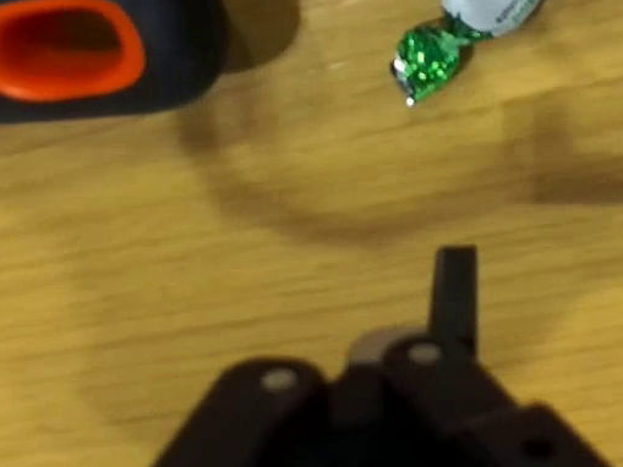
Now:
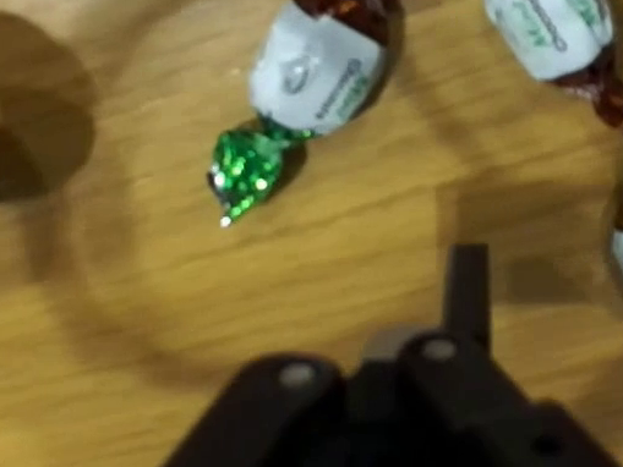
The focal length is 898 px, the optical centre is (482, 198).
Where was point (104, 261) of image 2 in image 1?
[293, 130]
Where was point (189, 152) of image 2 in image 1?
[379, 43]
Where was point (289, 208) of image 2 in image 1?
[453, 97]
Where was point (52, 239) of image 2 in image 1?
[251, 109]
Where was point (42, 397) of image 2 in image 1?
[225, 243]
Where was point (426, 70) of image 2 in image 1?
out of view
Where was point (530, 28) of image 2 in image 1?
out of view
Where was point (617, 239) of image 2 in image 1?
out of view
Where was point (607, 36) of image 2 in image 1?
out of view
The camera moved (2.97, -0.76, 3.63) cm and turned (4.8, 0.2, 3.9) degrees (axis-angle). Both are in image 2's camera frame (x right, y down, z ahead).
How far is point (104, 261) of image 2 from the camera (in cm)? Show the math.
In image 1: (293, 130)
Lens distortion: small
Without the rotation = (293, 130) rotated by (-4.8, -0.2, -3.9) degrees = (289, 218)
Parallax in x = 289 - 104 = 185 px
Pixels from centre = 289 - 482 = -193 px
Depth = (focal length * move right - pixels from centre * move ahead) / parallax = (898 * 2.97 - (-193) * 3.63) / 185 = (2667.06 - (-700.59)) / 185 = 3367.65 / 185 = 18.2 cm
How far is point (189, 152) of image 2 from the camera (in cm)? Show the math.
In image 1: (379, 43)
Lens distortion: small
Without the rotation = (379, 43) rotated by (-4.8, -0.2, -3.9) degrees = (369, 127)
Parallax in x = 369 - 189 = 180 px
Pixels from centre = 369 - 482 = -113 px
Depth = (focal length * move right - pixels from centre * move ahead) / parallax = (898 * 2.97 - (-113) * 3.63) / 180 = (2667.06 - (-410.19)) / 180 = 3077.25 / 180 = 17.1 cm
